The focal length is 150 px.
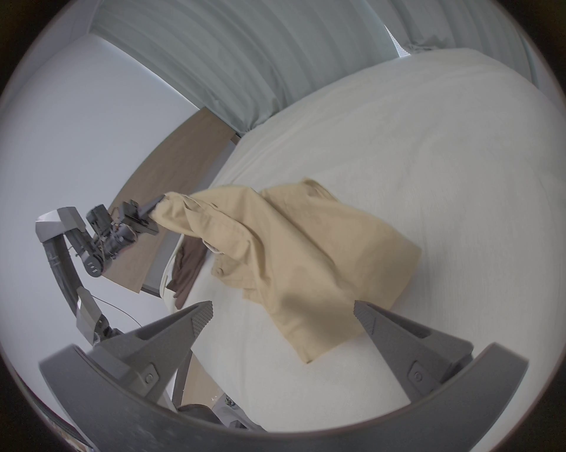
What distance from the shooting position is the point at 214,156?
111.0 centimetres

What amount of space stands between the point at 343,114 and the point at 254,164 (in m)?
0.397

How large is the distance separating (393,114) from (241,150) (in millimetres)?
929

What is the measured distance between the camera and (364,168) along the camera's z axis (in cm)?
24.4

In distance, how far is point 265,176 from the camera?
489 millimetres

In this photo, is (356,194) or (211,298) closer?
(356,194)

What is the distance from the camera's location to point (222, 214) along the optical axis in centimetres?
25.1

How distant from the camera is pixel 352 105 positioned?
39.9 cm

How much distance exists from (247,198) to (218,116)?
4.604 feet

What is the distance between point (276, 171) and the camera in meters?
0.457

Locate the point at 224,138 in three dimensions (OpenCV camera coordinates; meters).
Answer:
(-0.516, -0.775, 1.185)

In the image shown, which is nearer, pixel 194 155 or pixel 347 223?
pixel 347 223

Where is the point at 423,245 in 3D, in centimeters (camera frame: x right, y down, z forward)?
(15.9, 2.2, 13.4)

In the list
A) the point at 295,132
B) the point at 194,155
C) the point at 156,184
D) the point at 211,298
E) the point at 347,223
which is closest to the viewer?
the point at 347,223

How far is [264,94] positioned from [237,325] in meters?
1.367

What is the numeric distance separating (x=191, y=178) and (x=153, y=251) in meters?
0.557

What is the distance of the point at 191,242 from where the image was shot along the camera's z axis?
519 millimetres

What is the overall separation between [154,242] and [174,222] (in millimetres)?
736

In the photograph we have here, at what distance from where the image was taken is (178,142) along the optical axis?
0.901m

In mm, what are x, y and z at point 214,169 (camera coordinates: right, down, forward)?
(-564, -465, 1145)

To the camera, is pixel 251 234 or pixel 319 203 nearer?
pixel 319 203

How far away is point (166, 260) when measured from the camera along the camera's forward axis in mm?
768

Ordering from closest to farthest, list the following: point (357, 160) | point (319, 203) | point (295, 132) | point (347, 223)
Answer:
point (347, 223)
point (319, 203)
point (357, 160)
point (295, 132)
